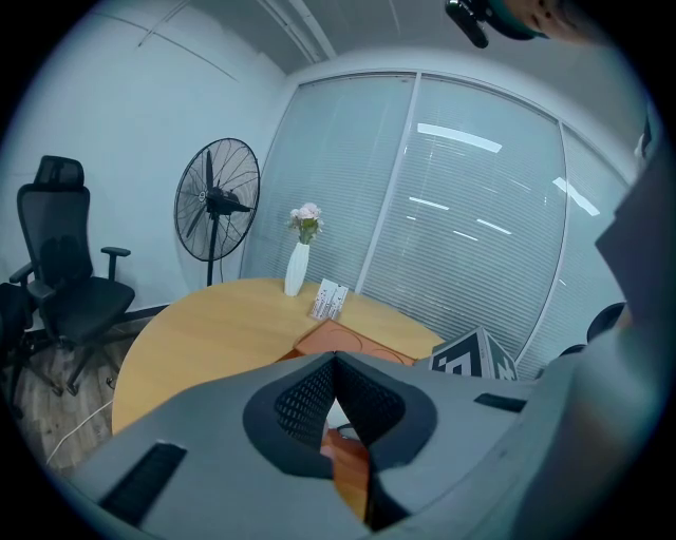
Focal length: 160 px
camera to point (317, 203) distance pls
A: 8.5 inches
B: 24.1 inches
C: 14.3 inches
D: 40.6 inches
D
Does point (207, 352) appear closer to the camera than point (387, 364) in this picture?
A: Yes
B: No
B
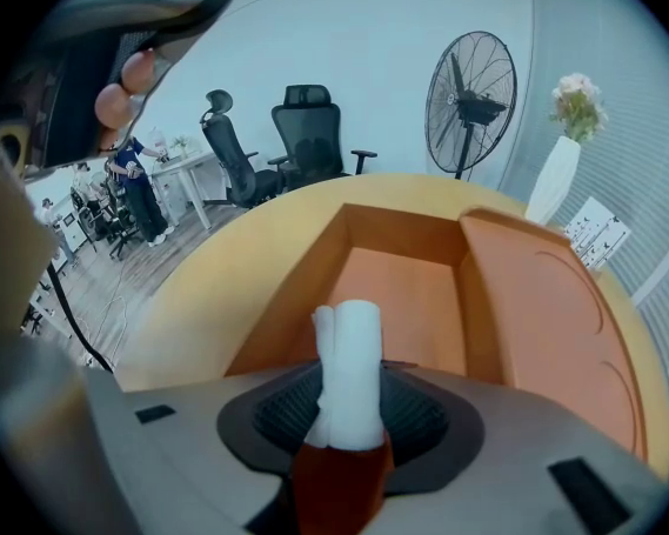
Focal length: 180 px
camera to point (435, 194) distance pls
A: 59.9 inches
B: 28.8 inches
C: 13.8 inches
D: 6.7 inches
C
Does point (333, 293) appear closer to the camera than point (188, 212) in this picture?
A: Yes
B: No
A
